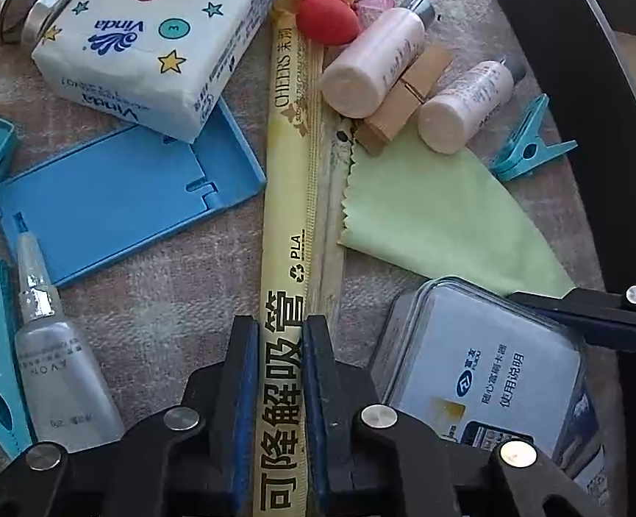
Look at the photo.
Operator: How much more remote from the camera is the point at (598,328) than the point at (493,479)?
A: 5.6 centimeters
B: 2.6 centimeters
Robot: A
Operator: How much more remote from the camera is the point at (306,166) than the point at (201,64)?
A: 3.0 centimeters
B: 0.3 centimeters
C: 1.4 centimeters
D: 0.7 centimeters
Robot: A
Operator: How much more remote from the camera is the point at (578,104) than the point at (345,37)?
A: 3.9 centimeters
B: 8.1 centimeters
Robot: A
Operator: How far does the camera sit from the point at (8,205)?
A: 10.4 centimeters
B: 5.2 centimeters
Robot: A
